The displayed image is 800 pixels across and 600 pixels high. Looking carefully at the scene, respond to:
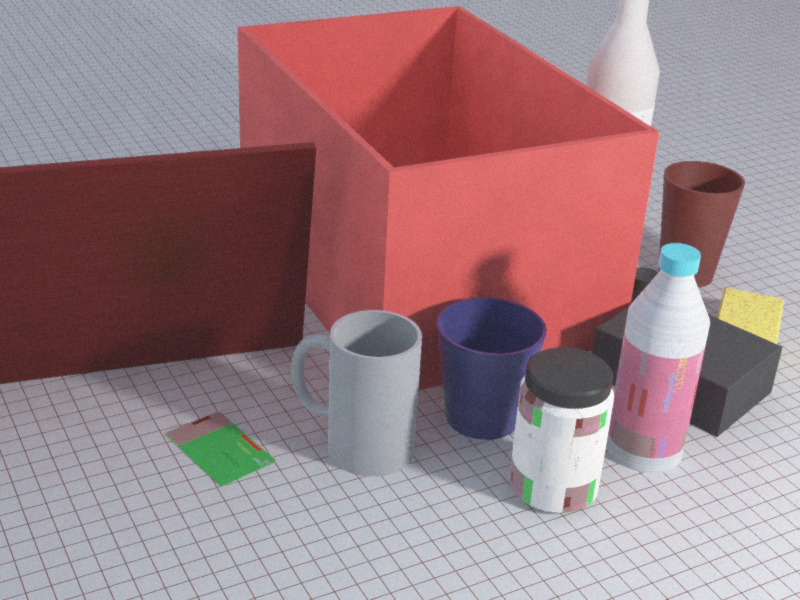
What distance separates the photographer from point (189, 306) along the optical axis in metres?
1.06

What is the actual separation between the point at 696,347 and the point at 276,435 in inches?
13.86

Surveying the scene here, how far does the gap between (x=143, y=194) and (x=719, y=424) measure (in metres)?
0.52

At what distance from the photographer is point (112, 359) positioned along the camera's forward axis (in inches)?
42.46

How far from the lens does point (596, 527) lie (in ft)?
3.07

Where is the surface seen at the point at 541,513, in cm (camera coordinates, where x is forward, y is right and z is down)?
(94.6, 11.1, 16.7)

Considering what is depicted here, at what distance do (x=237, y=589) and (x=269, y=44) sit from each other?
626 millimetres

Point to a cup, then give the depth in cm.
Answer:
(484, 375), 97.9 cm

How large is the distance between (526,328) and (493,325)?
3.2cm

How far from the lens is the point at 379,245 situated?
39.51 inches

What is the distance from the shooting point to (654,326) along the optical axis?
933mm

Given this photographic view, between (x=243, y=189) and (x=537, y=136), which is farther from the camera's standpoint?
(x=537, y=136)

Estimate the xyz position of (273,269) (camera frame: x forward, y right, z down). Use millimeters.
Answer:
(1064, -112, -27)

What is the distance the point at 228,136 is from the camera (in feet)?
5.10

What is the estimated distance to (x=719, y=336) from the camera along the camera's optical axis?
3.573ft

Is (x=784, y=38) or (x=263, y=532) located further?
(x=784, y=38)

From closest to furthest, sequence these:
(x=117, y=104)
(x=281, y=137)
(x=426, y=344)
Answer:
1. (x=426, y=344)
2. (x=281, y=137)
3. (x=117, y=104)

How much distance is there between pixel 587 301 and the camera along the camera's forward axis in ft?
3.67
